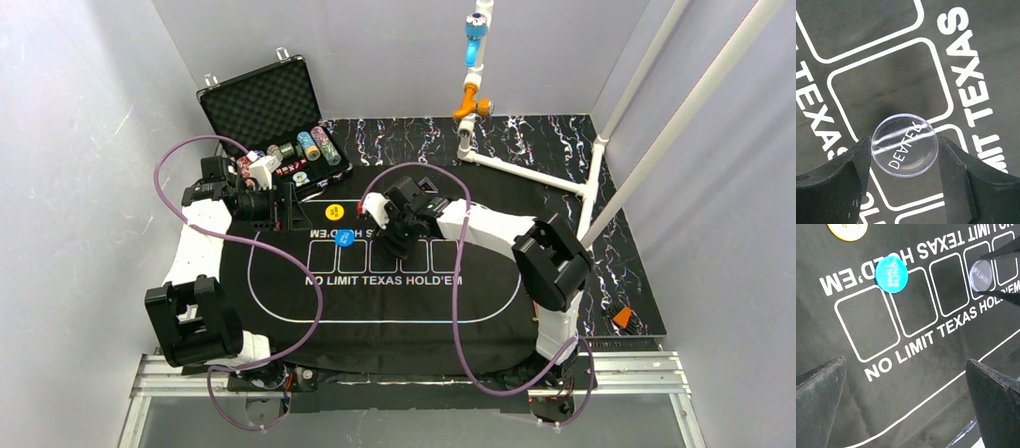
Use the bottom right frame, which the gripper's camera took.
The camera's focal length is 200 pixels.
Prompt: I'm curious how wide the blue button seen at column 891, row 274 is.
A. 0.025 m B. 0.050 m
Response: B. 0.050 m

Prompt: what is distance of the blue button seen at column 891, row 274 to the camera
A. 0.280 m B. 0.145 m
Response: A. 0.280 m

